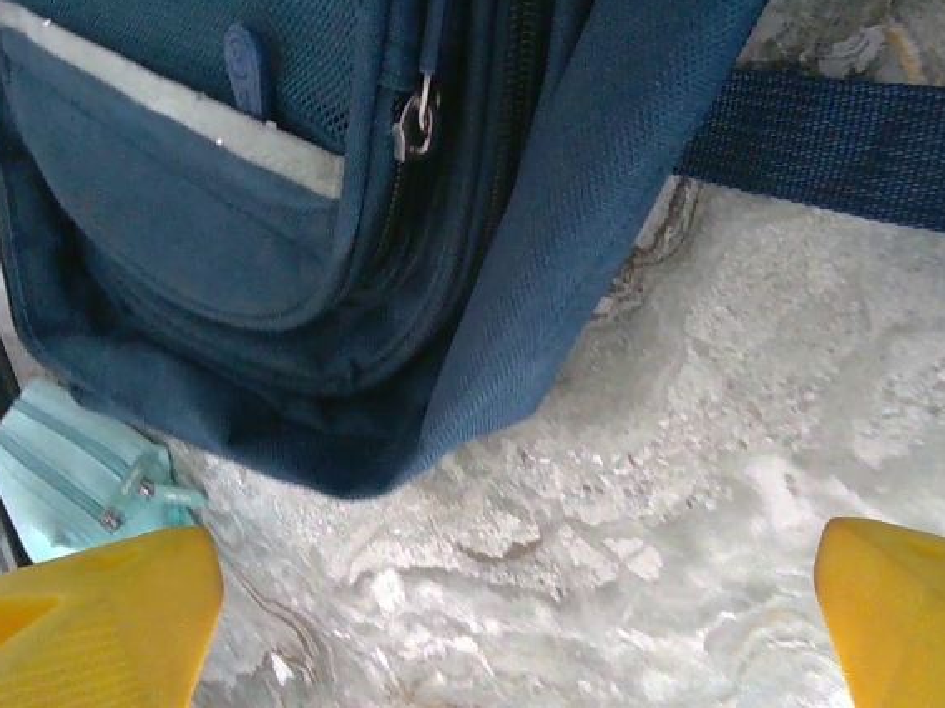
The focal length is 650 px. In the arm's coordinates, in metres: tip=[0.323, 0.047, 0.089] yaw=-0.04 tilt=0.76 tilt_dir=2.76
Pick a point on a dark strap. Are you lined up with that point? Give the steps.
Dark strap: at (876, 152)
Where the gripper would land if it went straight down: (733, 410)
Error right in the image ≈ 0.026 m
Error up in the image ≈ 0.056 m
Image right, in the arm's axes = (cos(yaw), sin(yaw)) = (cos(-0.04), sin(-0.04)) = (0.999, -0.040)
Image up, in the arm's axes = (-sin(yaw), cos(yaw)) = (0.040, 0.999)
Move = error right × image right + error up × image up = 0.026 × (0.999, -0.040) + 0.056 × (0.040, 0.999) = (0.028, 0.055) m
Goal = tip + move = (0.323, 0.047) + (0.028, 0.055) = (0.351, 0.102) m
Distance to move = √(0.028² + 0.055²) = 0.062 m
Lined up (within 0.02 m)? 0.062 ≥ 0.02, so no
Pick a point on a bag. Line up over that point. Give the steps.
Bag: at (230, 160)
Where the gripper would land if it went straight down: (733, 410)
Error right in the image ≈ -0.096 m
Error up in the image ≈ 0.058 m
Image right, in the arm's axes = (cos(yaw), sin(yaw)) = (cos(-0.04), sin(-0.04)) = (0.999, -0.040)
Image up, in the arm's axes = (-sin(yaw), cos(yaw)) = (0.040, 0.999)
Move = error right × image right + error up × image up = -0.096 × (0.999, -0.040) + 0.058 × (0.040, 0.999) = (-0.094, 0.062) m
Goal = tip + move = (0.323, 0.047) + (-0.094, 0.062) = (0.229, 0.109) m
Distance to move = √((-0.094)² + 0.062²) = 0.113 m
Lined up before moving (within 0.02 m)? 0.113 ≥ 0.02, so no
